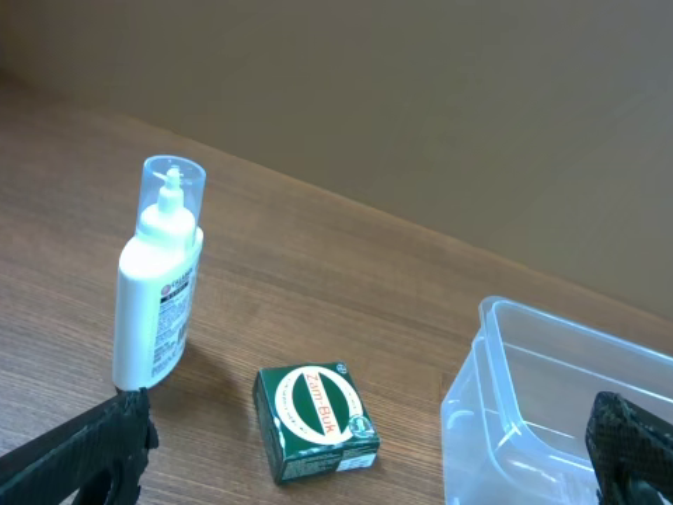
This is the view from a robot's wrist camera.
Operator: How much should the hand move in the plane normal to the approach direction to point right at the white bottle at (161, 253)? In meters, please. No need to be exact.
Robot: 0.11 m left, 0.03 m down
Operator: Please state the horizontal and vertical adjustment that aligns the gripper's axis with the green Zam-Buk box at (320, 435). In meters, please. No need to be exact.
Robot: 0.03 m left, 0.13 m down
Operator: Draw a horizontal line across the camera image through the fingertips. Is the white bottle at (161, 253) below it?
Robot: no
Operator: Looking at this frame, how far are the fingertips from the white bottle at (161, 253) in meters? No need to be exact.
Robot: 0.17 m
